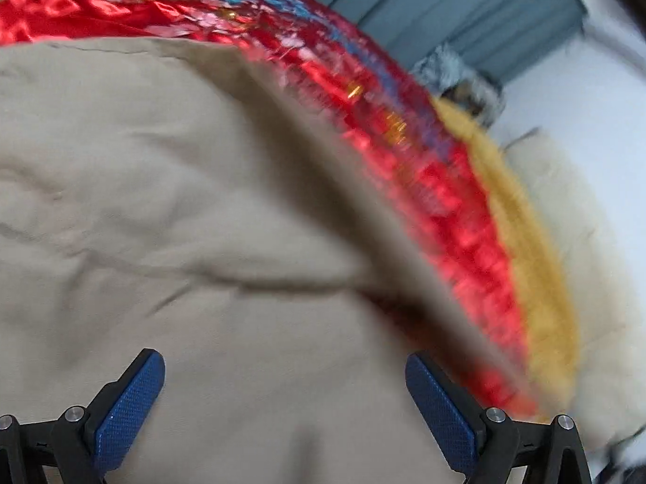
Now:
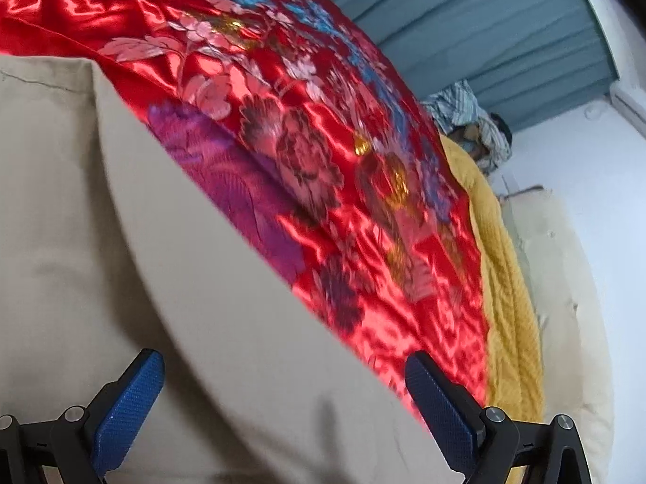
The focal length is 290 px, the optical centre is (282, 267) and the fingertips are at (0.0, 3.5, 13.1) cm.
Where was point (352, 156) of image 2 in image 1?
[347, 97]
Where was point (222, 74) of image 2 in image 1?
[234, 45]
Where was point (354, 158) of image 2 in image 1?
[349, 99]
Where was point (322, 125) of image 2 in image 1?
[318, 77]
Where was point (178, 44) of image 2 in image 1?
[198, 28]
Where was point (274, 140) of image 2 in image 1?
[281, 87]
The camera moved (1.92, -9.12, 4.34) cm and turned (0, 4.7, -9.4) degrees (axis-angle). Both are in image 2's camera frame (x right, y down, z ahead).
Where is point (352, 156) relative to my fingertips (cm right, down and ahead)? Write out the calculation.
Match in image 1: (347, 97)
Lens distortion: too large to triangulate
Depth by eye ≈ 31.6 cm
Right of the camera ≈ 8.2 cm
Down from the camera ≈ -13.1 cm
Offset = (right, down, depth) - fingertips = (8.2, -13.1, 31.6) - (0.0, 3.5, 13.1) = (8.2, -16.6, 18.5) cm
Between the fingers? no
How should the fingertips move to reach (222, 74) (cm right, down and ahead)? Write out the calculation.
Match in image 1: (234, 45)
Lens distortion: too large to triangulate
Depth by eye ≈ 20.9 cm
Right of the camera ≈ -5.3 cm
Down from the camera ≈ -17.0 cm
Offset = (right, down, depth) - fingertips = (-5.3, -17.0, 20.9) - (0.0, 3.5, 13.1) = (-5.3, -20.5, 7.8) cm
Between the fingers? no
